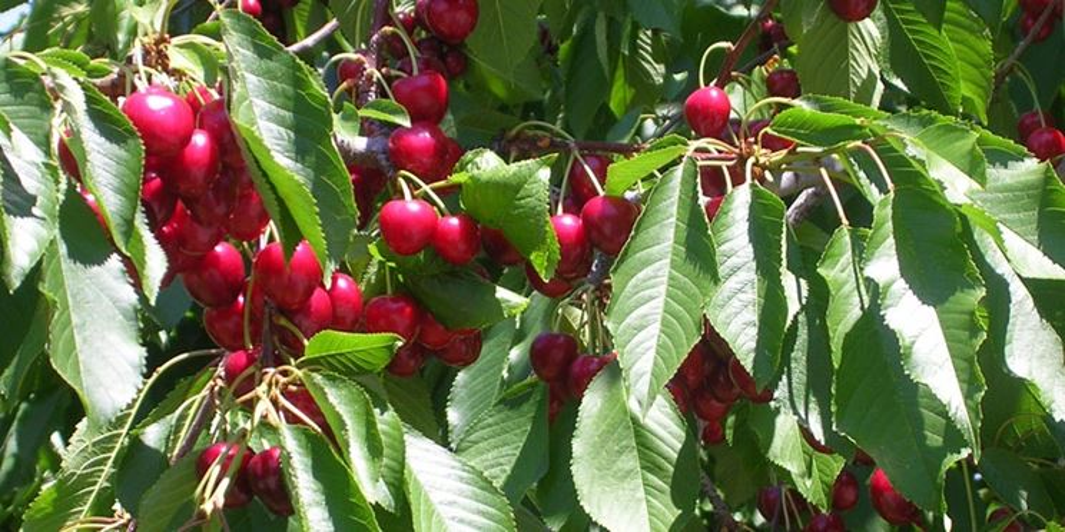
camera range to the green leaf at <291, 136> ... 75 centimetres
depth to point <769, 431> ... 93 centimetres
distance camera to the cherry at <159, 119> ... 74 centimetres
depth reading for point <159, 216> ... 78 centimetres
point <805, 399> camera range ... 84 centimetres
